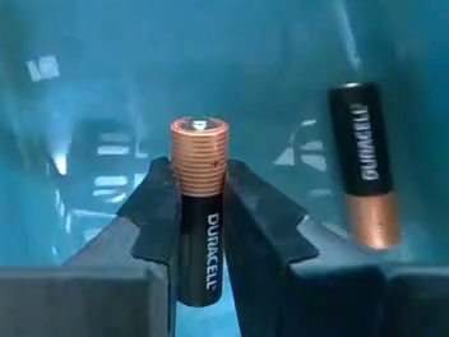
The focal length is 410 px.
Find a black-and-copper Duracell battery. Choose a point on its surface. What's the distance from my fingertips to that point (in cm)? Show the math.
Where the fingertips would meet: at (204, 183), depth ≈ 11.0 cm
Black-and-copper Duracell battery: at (198, 132), depth ≈ 9.3 cm
Ahead = object depth − fingertip depth = 9.3 − 11.0 = -1.7 cm
Right of the fingertips ≈ -0.3 cm
Down from the fingertips ≈ -1.4 cm
Distance = √(ahead² + right² + down²) = √((-1.7)² + (-0.3)² + (-1.4)²) = 2.2 cm
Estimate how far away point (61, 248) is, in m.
0.14
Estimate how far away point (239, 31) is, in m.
0.13
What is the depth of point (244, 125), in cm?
13.2
